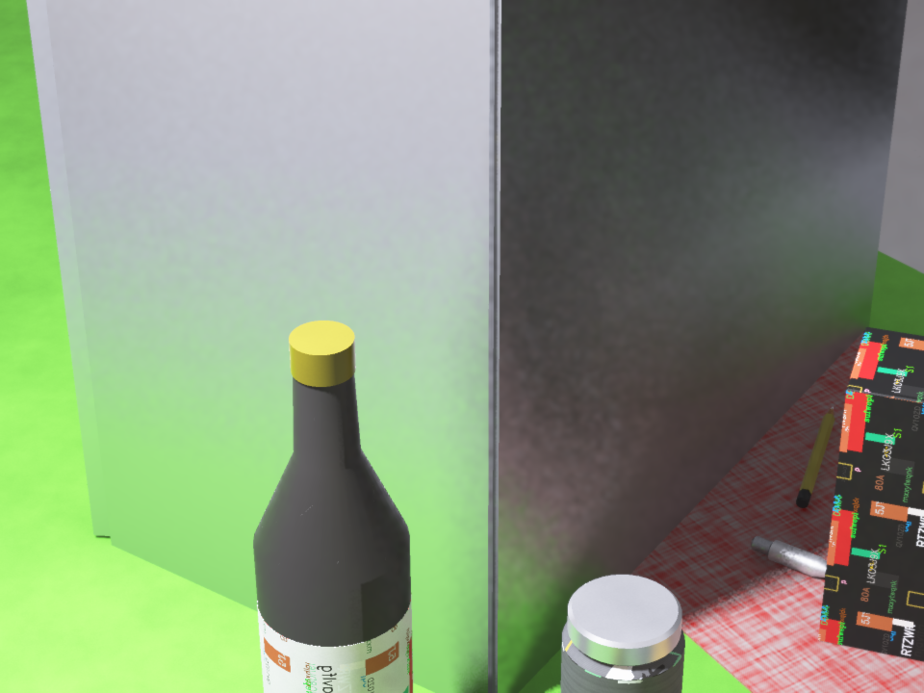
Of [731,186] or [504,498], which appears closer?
[504,498]

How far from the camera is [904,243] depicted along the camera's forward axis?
9.399 feet

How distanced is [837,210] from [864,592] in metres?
0.306

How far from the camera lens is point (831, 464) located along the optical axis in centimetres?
136.8

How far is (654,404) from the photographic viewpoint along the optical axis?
1223 mm

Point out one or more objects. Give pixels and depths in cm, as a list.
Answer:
- pencil (815, 459): 135.9 cm
- jar (623, 638): 101.6 cm

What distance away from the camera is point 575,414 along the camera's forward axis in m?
1.134

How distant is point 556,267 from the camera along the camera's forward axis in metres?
1.063

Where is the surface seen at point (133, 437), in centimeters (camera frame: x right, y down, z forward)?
(-19.7, 5.4, 123.6)

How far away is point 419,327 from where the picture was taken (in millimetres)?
1056

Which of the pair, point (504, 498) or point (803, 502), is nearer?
point (504, 498)

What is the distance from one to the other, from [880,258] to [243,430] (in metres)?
0.630

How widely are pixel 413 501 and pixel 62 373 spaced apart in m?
0.439

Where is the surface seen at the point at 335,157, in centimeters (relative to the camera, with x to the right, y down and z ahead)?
(-6.3, -9.5, 103.4)

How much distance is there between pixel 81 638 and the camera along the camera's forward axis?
1.225 m

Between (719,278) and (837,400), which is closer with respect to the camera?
(719,278)

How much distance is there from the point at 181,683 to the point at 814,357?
0.510 meters

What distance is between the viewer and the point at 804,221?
1340mm
